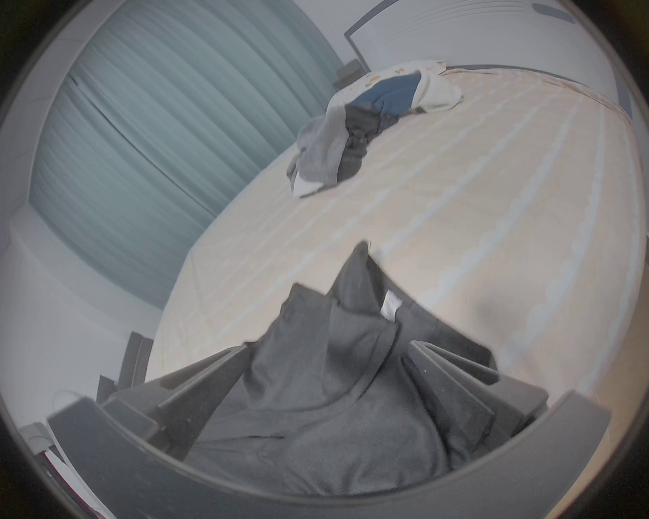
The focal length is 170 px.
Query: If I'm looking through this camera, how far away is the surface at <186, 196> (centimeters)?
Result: Around 126.0 centimeters.
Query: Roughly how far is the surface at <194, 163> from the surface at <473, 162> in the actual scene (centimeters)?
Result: Around 173.8 centimeters.
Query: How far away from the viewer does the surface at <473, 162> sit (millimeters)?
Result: Around 173 millimeters.
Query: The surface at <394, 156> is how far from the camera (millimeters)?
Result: Around 282 millimeters.
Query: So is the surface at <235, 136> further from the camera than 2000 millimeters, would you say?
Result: No.
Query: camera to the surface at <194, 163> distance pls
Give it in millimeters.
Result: Around 1140 millimeters.
